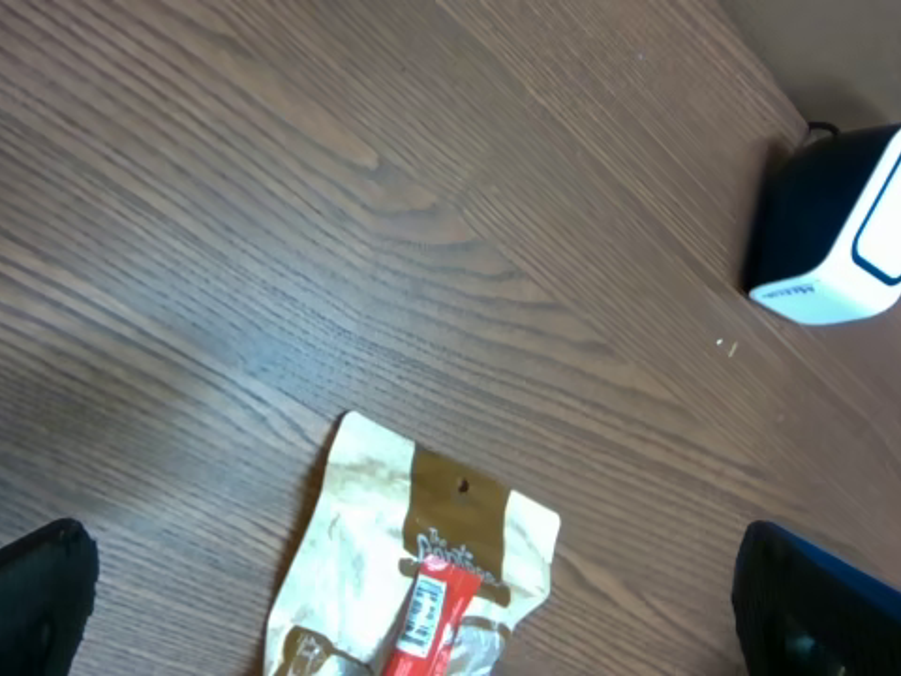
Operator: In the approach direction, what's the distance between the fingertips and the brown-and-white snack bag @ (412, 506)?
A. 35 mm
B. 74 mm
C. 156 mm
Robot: C.
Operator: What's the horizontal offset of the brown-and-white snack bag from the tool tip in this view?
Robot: 2 mm to the right
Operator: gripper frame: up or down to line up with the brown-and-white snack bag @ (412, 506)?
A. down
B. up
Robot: A.
